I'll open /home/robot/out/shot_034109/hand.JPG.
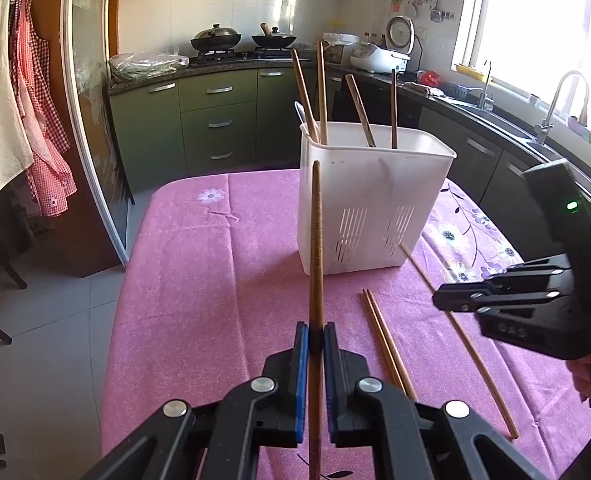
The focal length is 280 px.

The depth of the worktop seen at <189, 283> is 300mm.
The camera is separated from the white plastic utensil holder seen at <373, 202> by 251mm.
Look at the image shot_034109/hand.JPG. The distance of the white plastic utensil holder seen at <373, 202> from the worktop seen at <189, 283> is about 216mm.
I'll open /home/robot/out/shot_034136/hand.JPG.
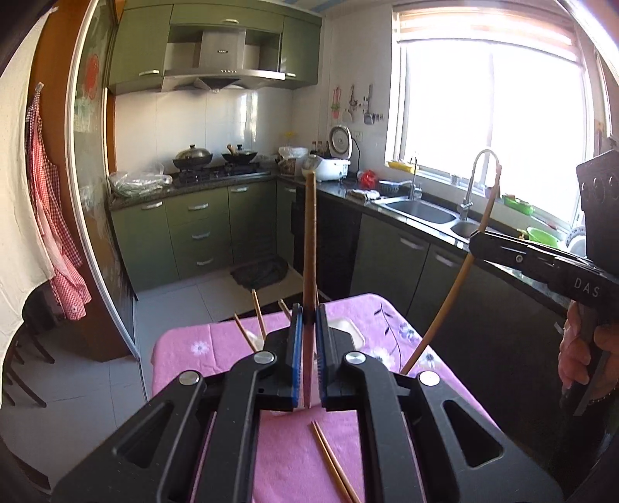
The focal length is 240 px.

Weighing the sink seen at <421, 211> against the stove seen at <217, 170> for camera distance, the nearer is the sink.
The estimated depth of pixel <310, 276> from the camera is 125mm.
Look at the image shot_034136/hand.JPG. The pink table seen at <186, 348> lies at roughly 438mm from the camera.
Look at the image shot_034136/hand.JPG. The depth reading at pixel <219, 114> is 1763mm.
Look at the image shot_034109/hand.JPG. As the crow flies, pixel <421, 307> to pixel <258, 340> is 184mm.
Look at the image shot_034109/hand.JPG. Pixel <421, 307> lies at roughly 288mm from the camera.
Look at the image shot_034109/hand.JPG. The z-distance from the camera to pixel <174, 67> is 1313mm.
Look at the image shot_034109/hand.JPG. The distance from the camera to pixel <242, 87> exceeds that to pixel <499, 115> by 408mm.
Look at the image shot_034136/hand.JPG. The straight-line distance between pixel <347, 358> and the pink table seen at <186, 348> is 483mm.
